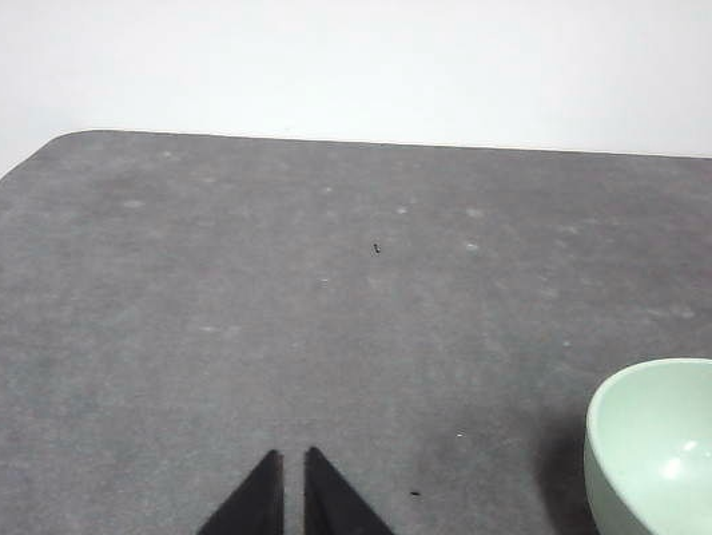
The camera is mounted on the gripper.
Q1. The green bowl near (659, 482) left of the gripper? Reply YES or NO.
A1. NO

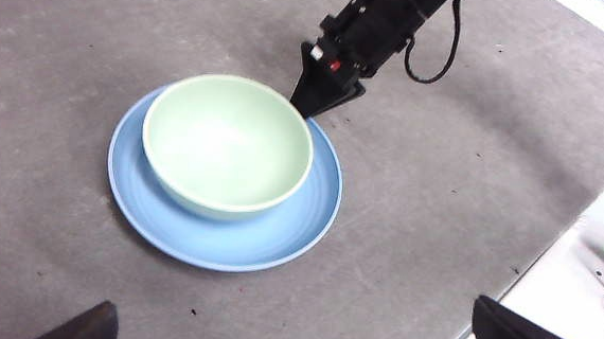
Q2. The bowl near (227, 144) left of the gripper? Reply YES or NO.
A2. YES

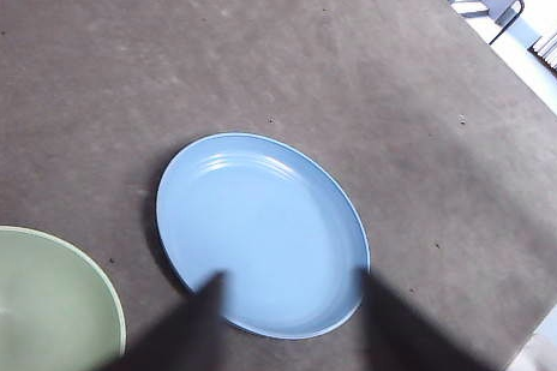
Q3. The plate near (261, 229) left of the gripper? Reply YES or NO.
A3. YES

